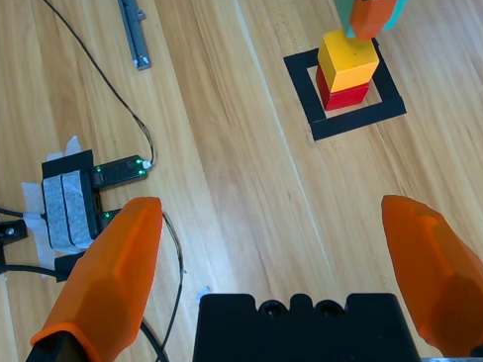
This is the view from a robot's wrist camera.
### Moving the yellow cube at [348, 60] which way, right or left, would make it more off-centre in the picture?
Right.

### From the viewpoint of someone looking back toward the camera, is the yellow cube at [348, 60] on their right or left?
Left.

